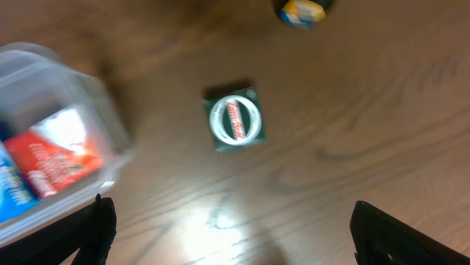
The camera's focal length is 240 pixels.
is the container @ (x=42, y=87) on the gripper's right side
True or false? false
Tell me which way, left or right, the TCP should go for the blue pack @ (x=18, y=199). left
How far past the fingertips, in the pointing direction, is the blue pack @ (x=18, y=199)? around 5.1in
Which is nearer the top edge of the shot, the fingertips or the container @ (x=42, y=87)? the container @ (x=42, y=87)
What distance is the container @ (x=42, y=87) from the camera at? around 10.9in
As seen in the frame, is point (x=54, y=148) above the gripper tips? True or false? true
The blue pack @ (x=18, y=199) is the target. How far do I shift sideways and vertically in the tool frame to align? left: 9.2in / down: 4.0in
